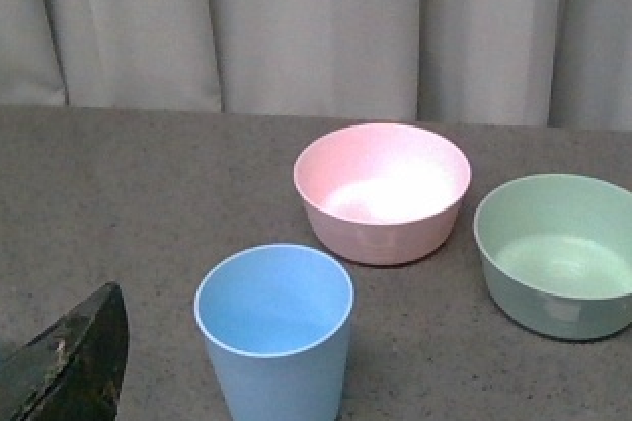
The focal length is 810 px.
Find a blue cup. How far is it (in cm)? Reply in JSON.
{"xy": [274, 306], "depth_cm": 44.0}
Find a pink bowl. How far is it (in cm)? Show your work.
Pixel: (381, 187)
Edge pixels: (298, 194), (462, 194)
Size in pixels = 462 - 298 = 164 px
Real size ≈ 11.4 cm
Distance from the camera = focal length × real size / size in pixels = 810 × 11.4 / 164 = 56.3 cm
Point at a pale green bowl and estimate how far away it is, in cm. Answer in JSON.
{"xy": [574, 247], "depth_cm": 54.4}
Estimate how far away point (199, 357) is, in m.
0.469
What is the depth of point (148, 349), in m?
0.474
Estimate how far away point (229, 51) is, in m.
0.709
